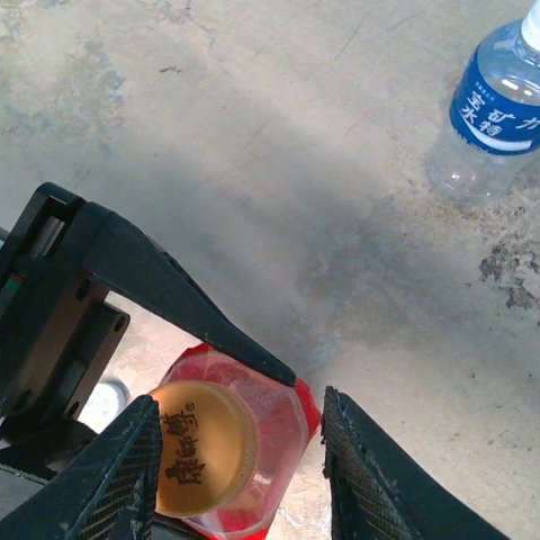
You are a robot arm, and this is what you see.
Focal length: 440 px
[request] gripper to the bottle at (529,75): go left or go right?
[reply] right
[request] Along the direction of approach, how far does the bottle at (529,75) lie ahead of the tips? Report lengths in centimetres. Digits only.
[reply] 18.0
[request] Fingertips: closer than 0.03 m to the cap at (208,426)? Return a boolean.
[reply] true
